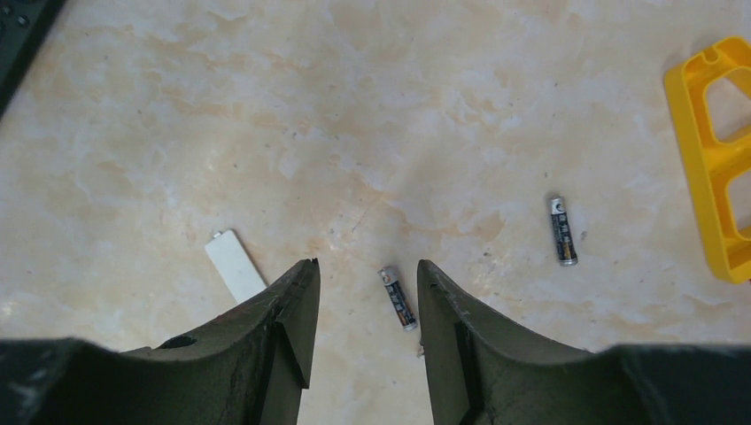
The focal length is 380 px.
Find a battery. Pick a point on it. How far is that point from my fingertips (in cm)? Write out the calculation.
Where the fingertips would meet: pixel (365, 268), depth ≈ 14.9 cm
Battery: pixel (390, 276), depth ≈ 24.5 cm
Forward = object depth - fingertip depth = 24.5 - 14.9 = 9.6 cm
Right of the fingertips ≈ 1.3 cm
Down from the fingertips ≈ 1.9 cm
Total distance = sqrt(forward^2 + right^2 + down^2) = sqrt(9.6^2 + 1.3^2 + 1.9^2) = 9.9 cm
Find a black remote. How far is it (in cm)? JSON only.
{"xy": [22, 42], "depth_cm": 25.1}
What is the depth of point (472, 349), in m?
0.072
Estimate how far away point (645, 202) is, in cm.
23.0
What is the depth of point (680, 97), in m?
0.215
